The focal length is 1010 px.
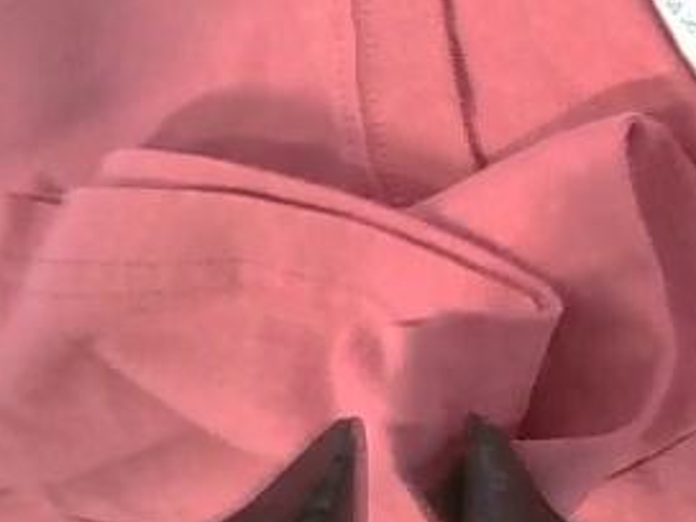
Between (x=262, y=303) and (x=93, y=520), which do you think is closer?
(x=262, y=303)

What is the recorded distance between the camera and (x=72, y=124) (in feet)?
0.777

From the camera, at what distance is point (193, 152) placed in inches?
8.58

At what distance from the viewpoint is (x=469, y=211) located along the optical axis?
165 millimetres

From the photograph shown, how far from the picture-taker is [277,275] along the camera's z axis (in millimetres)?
188

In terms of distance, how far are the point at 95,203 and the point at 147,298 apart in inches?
0.85

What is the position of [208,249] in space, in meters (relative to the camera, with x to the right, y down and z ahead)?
(-0.026, -0.002, 0.195)

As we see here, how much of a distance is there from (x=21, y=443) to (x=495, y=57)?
144mm

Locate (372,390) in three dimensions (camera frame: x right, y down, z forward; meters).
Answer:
(0.005, 0.023, 0.178)

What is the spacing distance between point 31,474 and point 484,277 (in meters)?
0.139

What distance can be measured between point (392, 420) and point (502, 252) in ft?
0.108

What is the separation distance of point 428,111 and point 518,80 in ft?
0.060

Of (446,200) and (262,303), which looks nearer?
(446,200)

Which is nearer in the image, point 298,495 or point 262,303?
point 298,495

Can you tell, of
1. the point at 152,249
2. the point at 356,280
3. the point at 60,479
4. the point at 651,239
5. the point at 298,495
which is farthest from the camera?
the point at 60,479

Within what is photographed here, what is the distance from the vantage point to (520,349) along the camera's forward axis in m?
0.155

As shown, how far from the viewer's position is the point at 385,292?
0.174 meters

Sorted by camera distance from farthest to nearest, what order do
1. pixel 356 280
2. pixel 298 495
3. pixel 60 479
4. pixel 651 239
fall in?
1. pixel 60 479
2. pixel 356 280
3. pixel 651 239
4. pixel 298 495

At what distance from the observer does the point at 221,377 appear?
0.201 metres

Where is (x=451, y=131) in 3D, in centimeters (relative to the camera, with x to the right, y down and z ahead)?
(1.9, -2.3, 18.2)

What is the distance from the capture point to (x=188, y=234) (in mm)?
196

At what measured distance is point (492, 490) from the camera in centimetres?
11.3

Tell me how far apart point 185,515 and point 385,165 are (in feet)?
0.327
